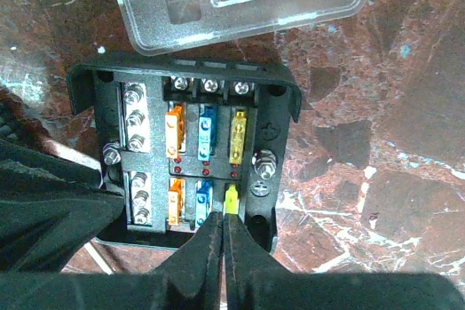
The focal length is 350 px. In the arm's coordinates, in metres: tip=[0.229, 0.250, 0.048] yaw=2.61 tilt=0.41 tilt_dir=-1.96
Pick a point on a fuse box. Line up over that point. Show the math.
Fuse box: at (198, 164)
Where the gripper would land: (215, 200)
Gap right in the picture ≈ -0.008 m
Gap up in the picture ≈ 0.019 m
Picture right, in the arm's axes = (cos(yaw), sin(yaw)) = (cos(2.61), sin(2.61)) = (-0.862, 0.507)
Picture up, in the arm's axes = (-sin(yaw), cos(yaw)) = (-0.507, -0.862)
Move = gap right * picture right + gap up * picture up = -0.008 * (-0.862, 0.507) + 0.019 * (-0.507, -0.862) = (-0.003, -0.020) m
New position = tip + move = (0.229, 0.250) + (-0.003, -0.020) = (0.226, 0.230) m
Length of the move = sqrt((-0.003)^2 + (-0.020)^2) = 0.02022 m
Lined up to begin with (within 0.02 m)? 0.02022 >= 0.02, so no
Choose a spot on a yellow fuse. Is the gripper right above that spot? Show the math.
Yellow fuse: at (230, 198)
Where the gripper would land: (215, 200)
Gap right in the picture ≈ 0.007 m
Gap up in the picture ≈ 0.004 m
Picture right, in the arm's axes = (cos(yaw), sin(yaw)) = (cos(2.61), sin(2.61)) = (-0.862, 0.507)
Picture up, in the arm's axes = (-sin(yaw), cos(yaw)) = (-0.507, -0.862)
Move = gap right * picture right + gap up * picture up = 0.007 * (-0.862, 0.507) + 0.004 * (-0.507, -0.862) = (-0.008, 0.000) m
New position = tip + move = (0.229, 0.250) + (-0.008, 0.000) = (0.221, 0.250) m
Length of the move = sqrt((-0.008)^2 + 0.000^2) = 0.008 m
Lined up (within 0.02 m)? 0.008 < 0.02, so yes
